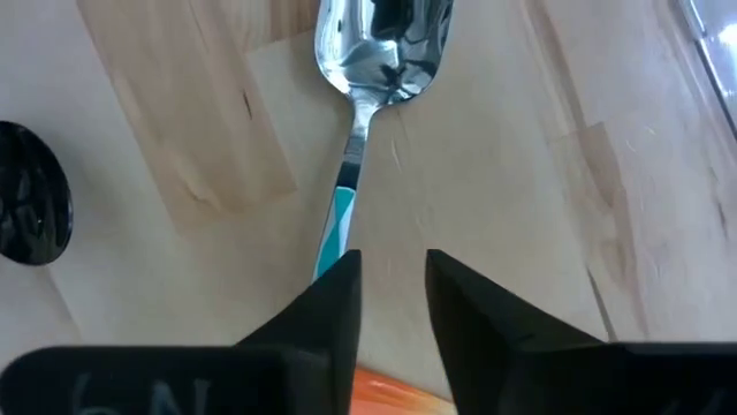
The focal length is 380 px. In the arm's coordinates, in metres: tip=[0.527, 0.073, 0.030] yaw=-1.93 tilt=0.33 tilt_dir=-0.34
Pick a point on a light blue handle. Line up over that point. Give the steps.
Light blue handle: pixel (334, 243)
Where the gripper would land: (397, 254)
Offset right in the picture ~ -0.022 m
Offset up in the picture ~ 0.005 m
Picture right, in the arm's axes = (cos(yaw), sin(yaw)) = (cos(-1.93), sin(-1.93)) = (-0.352, -0.936)
Picture up, in the arm's axes = (-sin(yaw), cos(yaw)) = (0.936, -0.352)
Move = offset right * picture right + offset up * picture up = -0.022 * (-0.352, -0.936) + 0.005 * (0.936, -0.352) = (0.012, 0.019) m
Target = tip + move = (0.527, 0.073) + (0.012, 0.019) = (0.539, 0.092) m
Length of the move = sqrt(0.012**2 + 0.019**2) = 0.022 m
Lined up already (within 0.02 m)? 0.022 >= 0.02, so no
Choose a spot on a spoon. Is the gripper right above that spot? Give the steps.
Spoon: pixel (35, 188)
Where the gripper would land: (397, 254)
Offset right in the picture ~ -0.109 m
Offset up in the picture ~ 0.022 m
Picture right, in the arm's axes = (cos(yaw), sin(yaw)) = (cos(-1.93), sin(-1.93)) = (-0.352, -0.936)
Picture up, in the arm's axes = (-sin(yaw), cos(yaw)) = (0.936, -0.352)
Move = offset right * picture right + offset up * picture up = -0.109 * (-0.352, -0.936) + 0.022 * (0.936, -0.352) = (0.059, 0.094) m
Target = tip + move = (0.527, 0.073) + (0.059, 0.094) = (0.586, 0.167) m
Length of the move = sqrt(0.059**2 + 0.094**2) = 0.111 m
Lined up (within 0.02 m)? 0.111 >= 0.02, so no
